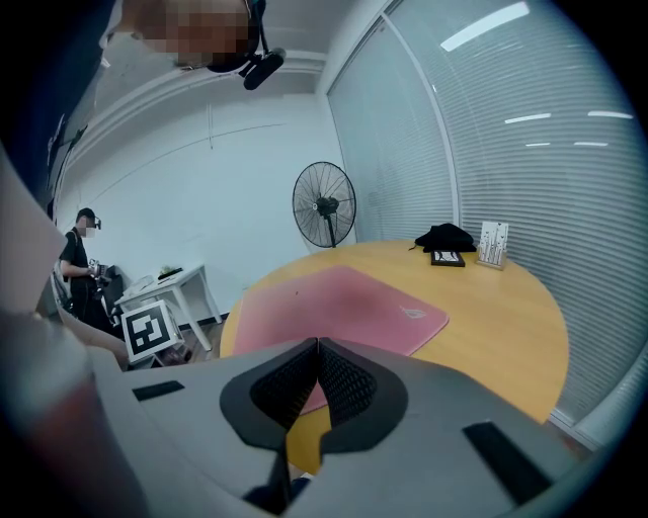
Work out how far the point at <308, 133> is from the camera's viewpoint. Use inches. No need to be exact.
55 in

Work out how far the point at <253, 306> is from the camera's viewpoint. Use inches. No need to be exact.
17 in

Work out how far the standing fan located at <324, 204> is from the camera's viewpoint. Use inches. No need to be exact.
51 in

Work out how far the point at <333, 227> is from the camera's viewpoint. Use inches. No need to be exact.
55 in

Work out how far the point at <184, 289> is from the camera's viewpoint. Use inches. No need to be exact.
54 in

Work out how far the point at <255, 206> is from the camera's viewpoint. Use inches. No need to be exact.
57 in

